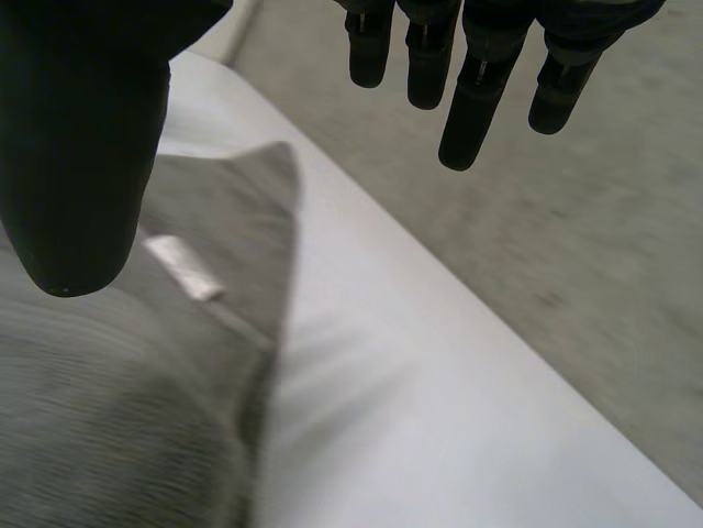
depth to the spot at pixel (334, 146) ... 77.6 centimeters
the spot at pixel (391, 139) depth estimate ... 71.1 centimeters
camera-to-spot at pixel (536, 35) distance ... 57.2 centimeters
